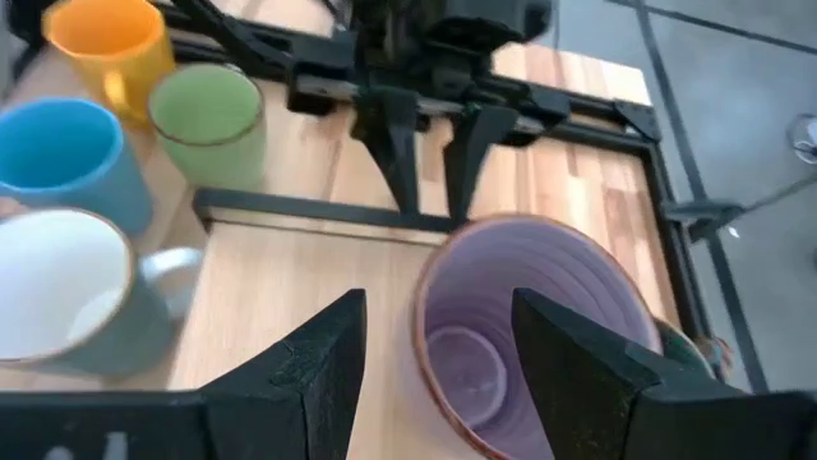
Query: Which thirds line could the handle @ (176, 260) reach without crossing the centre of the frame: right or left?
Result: Left
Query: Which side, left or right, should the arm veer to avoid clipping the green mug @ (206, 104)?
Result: Right
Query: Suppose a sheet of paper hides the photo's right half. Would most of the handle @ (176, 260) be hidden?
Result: No
